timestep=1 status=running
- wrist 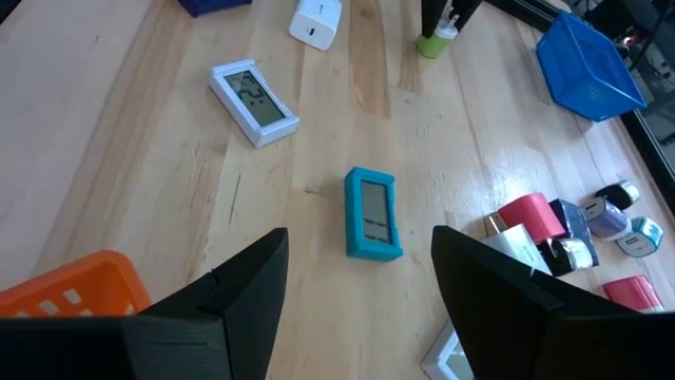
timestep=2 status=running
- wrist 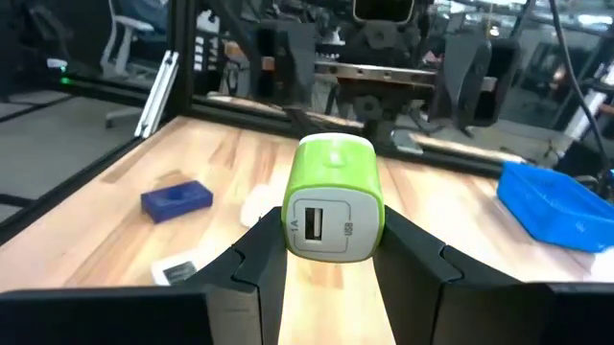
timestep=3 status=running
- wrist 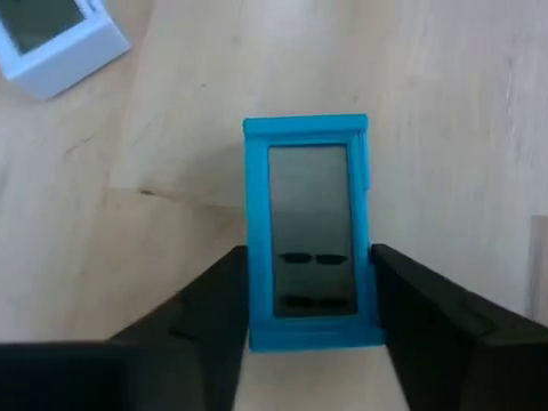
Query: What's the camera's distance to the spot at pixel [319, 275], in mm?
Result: Approximately 99 millimeters.
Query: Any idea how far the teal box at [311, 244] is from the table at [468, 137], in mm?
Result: Approximately 63 millimeters.
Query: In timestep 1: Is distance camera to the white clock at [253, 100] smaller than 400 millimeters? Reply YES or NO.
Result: YES.
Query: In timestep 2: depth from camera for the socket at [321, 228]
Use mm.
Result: Approximately 92 millimeters.
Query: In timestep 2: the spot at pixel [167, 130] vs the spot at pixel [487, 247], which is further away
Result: The spot at pixel [167, 130].
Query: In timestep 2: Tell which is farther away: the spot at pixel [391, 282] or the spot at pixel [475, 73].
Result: The spot at pixel [475, 73].
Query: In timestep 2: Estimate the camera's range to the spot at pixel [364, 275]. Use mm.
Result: Approximately 294 millimeters.
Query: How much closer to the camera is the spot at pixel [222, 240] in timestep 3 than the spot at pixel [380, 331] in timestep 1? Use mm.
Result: 101 millimeters.
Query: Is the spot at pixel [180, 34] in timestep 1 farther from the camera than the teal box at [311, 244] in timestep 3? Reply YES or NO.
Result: YES.
